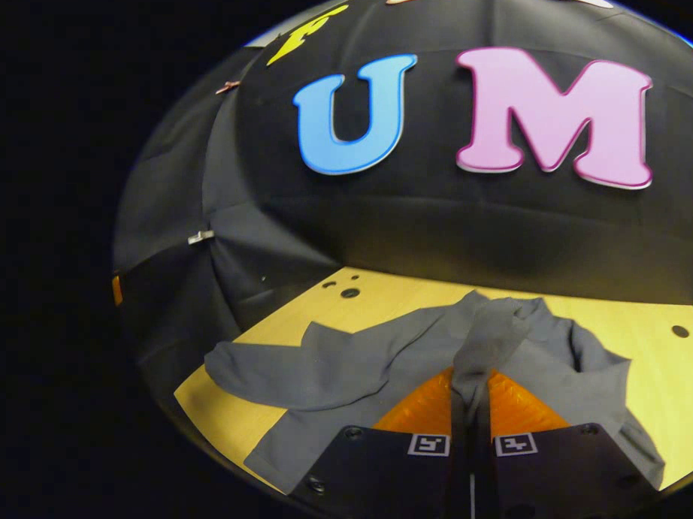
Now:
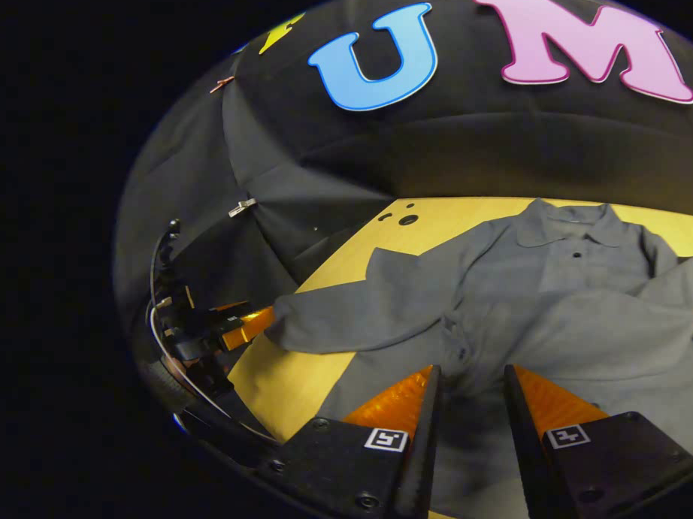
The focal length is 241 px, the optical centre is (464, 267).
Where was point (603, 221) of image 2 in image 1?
[534, 315]
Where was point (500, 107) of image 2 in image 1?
[448, 193]
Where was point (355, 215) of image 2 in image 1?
[302, 275]
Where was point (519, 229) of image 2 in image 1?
[451, 320]
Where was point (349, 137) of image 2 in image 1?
[309, 197]
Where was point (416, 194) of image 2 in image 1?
[362, 265]
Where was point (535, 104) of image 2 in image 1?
[482, 193]
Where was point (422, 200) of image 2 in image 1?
[366, 274]
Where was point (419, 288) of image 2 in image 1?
[346, 366]
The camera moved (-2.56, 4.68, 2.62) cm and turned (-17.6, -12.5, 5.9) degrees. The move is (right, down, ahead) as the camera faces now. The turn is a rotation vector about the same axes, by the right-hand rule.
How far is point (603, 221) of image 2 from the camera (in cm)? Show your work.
Same point in image 1: (534, 315)
Lens distortion: too large to triangulate
Depth by eye ≈ 42.0 cm
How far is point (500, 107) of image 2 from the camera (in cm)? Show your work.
Same point in image 1: (448, 193)
Lens distortion: too large to triangulate
Depth by eye ≈ 35.0 cm
